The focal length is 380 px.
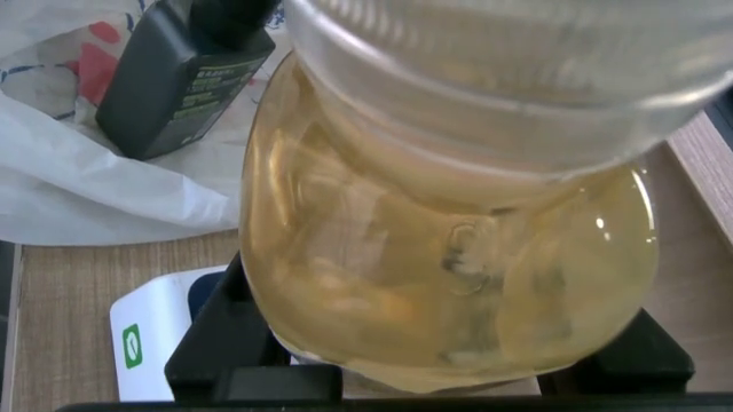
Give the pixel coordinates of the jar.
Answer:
[458,218]

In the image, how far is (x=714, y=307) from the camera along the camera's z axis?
0.738 feet

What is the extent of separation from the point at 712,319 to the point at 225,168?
330 mm

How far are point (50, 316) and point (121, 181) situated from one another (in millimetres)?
73

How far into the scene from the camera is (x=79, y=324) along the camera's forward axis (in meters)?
0.18

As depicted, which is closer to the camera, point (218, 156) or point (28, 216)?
point (28, 216)

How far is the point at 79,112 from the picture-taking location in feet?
0.71

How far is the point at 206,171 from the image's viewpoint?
0.25 meters

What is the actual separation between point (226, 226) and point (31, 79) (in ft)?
0.44

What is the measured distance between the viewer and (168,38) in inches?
6.88

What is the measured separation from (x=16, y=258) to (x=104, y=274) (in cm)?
3.7

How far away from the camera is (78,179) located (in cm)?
16.9

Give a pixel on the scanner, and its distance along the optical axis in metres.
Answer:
[149, 343], 0.159 metres

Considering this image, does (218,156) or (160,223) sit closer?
(160,223)

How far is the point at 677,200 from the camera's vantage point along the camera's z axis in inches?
9.07

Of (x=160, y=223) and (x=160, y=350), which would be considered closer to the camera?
(x=160, y=350)

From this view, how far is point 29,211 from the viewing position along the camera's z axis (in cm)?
17.1

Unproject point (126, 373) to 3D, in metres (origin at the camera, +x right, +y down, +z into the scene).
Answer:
(-0.101, 0.073, 0.157)

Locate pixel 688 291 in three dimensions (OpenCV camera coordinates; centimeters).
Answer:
(20.7, 5.6, 23.5)
